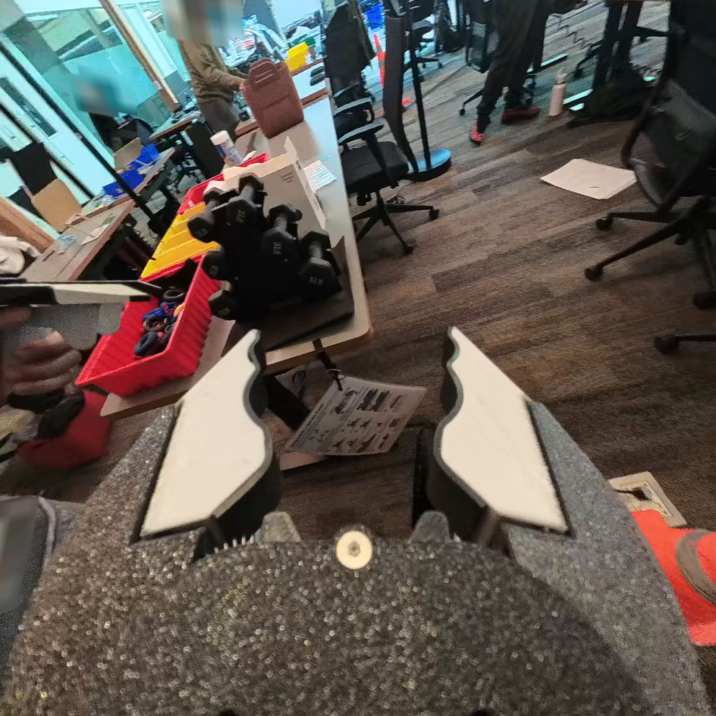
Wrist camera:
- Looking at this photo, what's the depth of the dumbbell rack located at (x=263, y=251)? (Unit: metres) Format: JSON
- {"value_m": 0.66}
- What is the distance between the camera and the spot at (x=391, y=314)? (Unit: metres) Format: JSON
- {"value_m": 1.76}
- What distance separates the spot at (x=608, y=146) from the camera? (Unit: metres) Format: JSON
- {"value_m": 2.00}
